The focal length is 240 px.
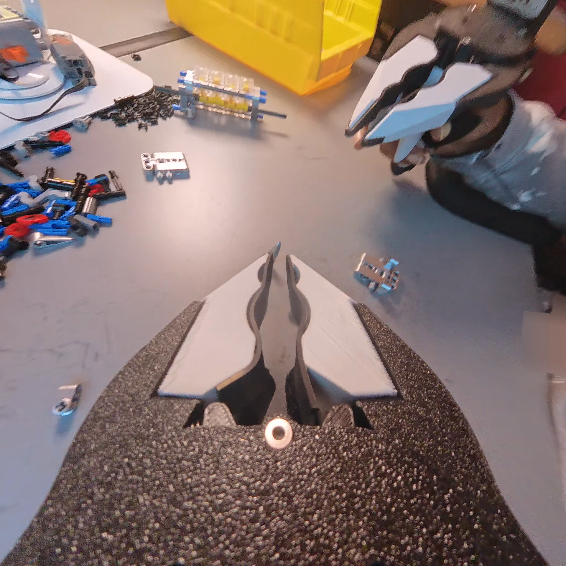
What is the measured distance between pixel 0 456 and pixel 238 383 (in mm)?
148

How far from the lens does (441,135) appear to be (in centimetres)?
21.7

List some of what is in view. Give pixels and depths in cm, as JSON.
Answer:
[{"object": "grey table", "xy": [214, 220], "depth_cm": 21.6}, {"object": "flat grey assembly", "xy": [166, 162], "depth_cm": 22.9}, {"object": "small silver-grey block assembly", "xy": [376, 277], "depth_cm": 21.6}]

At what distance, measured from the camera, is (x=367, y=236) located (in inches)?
9.85

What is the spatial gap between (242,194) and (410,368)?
21.9cm

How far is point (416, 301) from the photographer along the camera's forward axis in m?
0.222

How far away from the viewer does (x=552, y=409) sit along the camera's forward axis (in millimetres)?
195

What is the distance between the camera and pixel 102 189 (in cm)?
20.1

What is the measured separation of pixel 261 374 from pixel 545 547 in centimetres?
20.6

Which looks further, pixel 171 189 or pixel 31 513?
pixel 171 189

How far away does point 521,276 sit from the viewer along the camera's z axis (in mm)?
273

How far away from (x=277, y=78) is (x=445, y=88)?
0.286 meters

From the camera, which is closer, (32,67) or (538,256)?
(32,67)

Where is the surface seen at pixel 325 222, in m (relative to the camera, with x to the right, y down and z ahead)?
(0.045, -0.063, 0.248)

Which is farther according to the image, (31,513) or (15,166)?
(15,166)

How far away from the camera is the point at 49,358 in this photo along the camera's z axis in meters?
0.140

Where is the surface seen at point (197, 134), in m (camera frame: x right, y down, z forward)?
(-0.097, -0.168, 0.269)

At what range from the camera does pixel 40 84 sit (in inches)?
9.30
